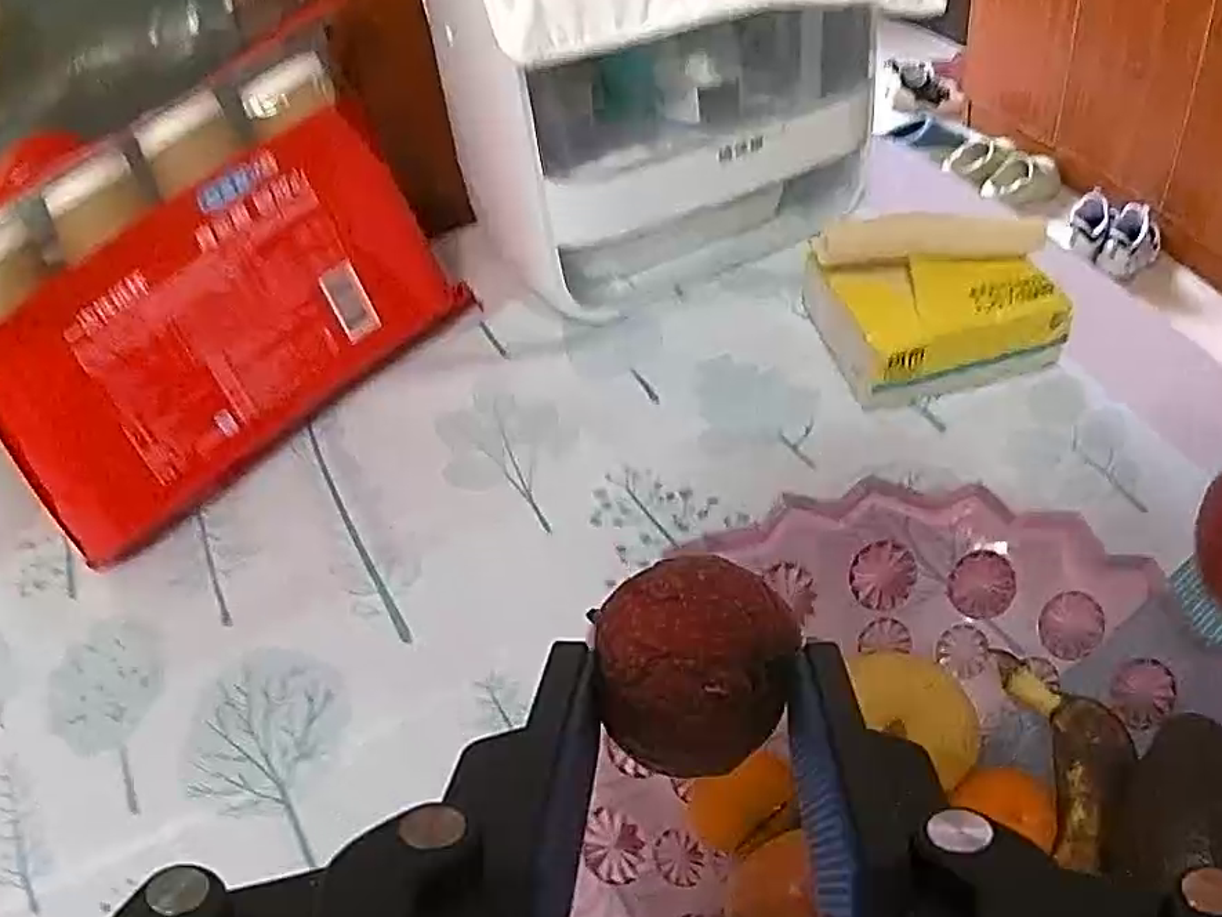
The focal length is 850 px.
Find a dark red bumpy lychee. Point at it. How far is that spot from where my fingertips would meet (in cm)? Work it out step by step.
Where the fingertips would meet: pixel (677, 677), depth: about 13.1 cm
Dark red bumpy lychee: pixel (697, 682), depth: about 11.3 cm
Forward = object depth - fingertip depth = 11.3 - 13.1 = -1.8 cm
Right of the fingertips: about 0.3 cm
Down from the fingertips: about -0.4 cm
Total distance = sqrt(forward^2 + right^2 + down^2) = sqrt((-1.8)^2 + 0.3^2 + (-0.4)^2) = 1.9 cm
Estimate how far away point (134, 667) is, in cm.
37.6
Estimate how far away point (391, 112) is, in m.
0.526
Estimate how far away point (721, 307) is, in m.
0.532
